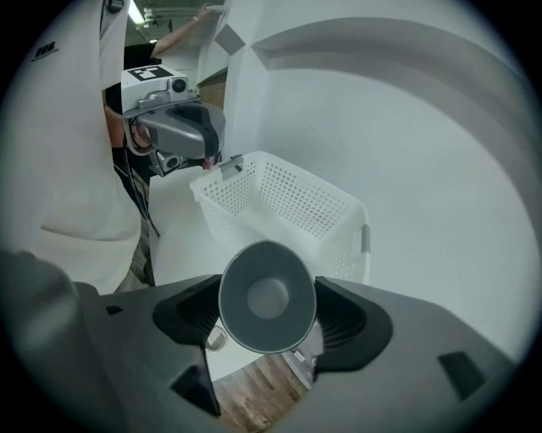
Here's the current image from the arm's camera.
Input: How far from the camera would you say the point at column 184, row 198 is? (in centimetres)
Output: approximately 47.0 cm
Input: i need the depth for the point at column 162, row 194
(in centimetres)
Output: approximately 44.8 cm
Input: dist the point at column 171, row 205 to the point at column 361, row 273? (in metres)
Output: approximately 0.627 m
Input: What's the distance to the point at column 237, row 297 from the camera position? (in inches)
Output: approximately 2.9 in
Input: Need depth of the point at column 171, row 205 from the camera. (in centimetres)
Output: approximately 43.1 cm
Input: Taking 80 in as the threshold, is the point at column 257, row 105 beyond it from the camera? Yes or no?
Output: no
